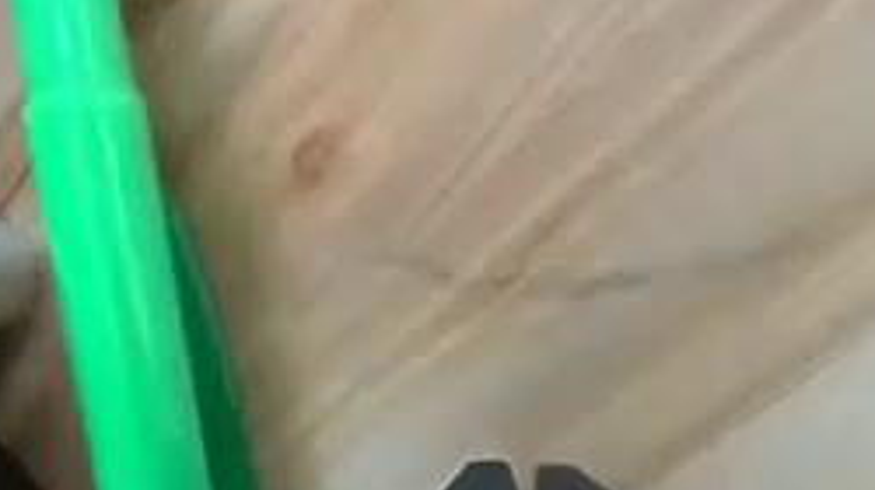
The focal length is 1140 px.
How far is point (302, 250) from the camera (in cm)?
11.6
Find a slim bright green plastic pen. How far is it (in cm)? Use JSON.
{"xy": [106, 211], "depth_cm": 10.5}
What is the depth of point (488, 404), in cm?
11.3
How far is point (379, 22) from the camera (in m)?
0.11
